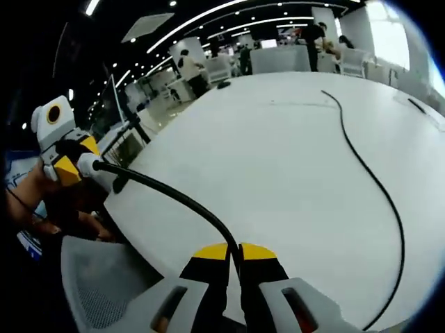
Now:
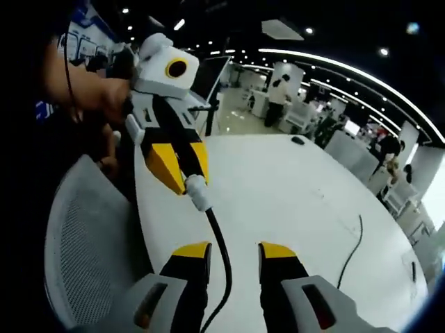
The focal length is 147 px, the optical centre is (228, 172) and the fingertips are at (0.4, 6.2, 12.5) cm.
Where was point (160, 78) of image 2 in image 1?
[49, 129]
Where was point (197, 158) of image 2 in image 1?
[84, 145]
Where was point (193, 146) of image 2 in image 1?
[82, 143]
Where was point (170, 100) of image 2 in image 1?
[66, 135]
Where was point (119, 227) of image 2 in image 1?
[126, 269]
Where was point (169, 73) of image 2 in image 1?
[51, 121]
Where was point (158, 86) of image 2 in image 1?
[52, 135]
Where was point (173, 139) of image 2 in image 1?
[67, 152]
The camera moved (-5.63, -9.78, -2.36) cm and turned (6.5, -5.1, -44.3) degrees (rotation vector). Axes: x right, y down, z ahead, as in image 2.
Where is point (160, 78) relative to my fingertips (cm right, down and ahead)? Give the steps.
Same point in image 1: (49, 129)
Lens distortion: too large to triangulate
Estimated depth ≈ 13.4 cm
Right of the camera ≈ -8.0 cm
Down from the camera ≈ -11.0 cm
Offset = (right, down, depth) − fingertips = (-8.0, -11.0, 13.4) − (0.4, 6.2, 12.5) = (-8.4, -17.2, 0.9) cm
Between the fingers? no
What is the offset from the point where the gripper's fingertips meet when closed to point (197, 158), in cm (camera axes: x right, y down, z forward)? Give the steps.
Same point in image 1: (84, 145)
Lens distortion: too large to triangulate
Estimated depth ≈ 13.9 cm
Right of the camera = (x − centre x) × depth / focal length = (197 − 228) × 13.9 / 147 = -2.9 cm
Down from the camera = (y − centre y) × depth / focal length = (158 − 172) × 13.9 / 147 = -1.3 cm
Offset = (right, down, depth) − fingertips = (-2.9, -1.3, 13.9) − (0.4, 6.2, 12.5) = (-3.3, -7.5, 1.4) cm
Between the fingers? no
